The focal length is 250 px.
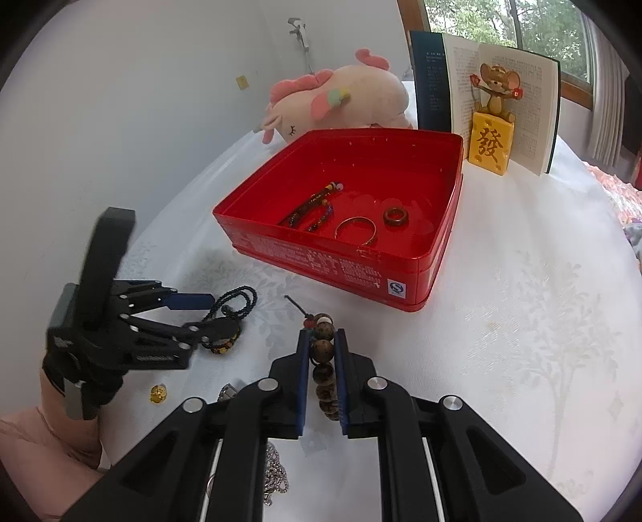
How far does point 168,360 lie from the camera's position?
144 millimetres

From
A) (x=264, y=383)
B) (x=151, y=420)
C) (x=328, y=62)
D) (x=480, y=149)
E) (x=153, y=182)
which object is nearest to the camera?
(x=264, y=383)

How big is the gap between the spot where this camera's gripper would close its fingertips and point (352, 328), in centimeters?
8.1

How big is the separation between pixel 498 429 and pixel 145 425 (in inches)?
13.26

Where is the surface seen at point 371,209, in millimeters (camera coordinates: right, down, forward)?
(64, -79, 295)

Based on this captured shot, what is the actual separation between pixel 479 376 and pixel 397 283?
0.325 ft

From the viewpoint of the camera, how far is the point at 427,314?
19.2cm

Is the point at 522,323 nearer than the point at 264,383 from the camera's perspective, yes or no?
No

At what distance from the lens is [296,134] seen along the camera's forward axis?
429 millimetres

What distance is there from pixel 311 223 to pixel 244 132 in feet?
4.65

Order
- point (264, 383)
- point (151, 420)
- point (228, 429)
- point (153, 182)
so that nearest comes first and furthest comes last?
point (228, 429) < point (264, 383) < point (151, 420) < point (153, 182)

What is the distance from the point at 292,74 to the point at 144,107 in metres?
1.14

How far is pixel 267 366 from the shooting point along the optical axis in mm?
203

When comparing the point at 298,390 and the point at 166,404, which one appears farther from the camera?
the point at 166,404

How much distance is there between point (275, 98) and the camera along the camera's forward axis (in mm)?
391

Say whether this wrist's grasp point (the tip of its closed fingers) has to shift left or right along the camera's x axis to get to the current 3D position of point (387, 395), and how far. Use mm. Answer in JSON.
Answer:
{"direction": "right", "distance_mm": 20}

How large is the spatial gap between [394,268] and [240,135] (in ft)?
5.09

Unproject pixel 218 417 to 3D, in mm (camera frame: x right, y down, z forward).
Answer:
(-32, 45, 64)

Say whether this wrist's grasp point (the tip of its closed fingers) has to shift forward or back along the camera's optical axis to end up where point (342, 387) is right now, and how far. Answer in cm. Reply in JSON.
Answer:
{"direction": "back", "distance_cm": 5.3}

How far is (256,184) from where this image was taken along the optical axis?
0.32 m

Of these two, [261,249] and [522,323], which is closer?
[522,323]

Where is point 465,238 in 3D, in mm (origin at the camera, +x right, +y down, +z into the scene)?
(154, -38, 228)

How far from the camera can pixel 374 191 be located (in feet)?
1.04

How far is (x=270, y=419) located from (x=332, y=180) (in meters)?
0.35

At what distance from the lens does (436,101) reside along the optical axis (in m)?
0.28

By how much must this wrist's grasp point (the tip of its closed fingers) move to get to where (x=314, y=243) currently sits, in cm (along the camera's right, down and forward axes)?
(-0.6, -6.1, 6.6)

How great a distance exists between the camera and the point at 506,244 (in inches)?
8.15
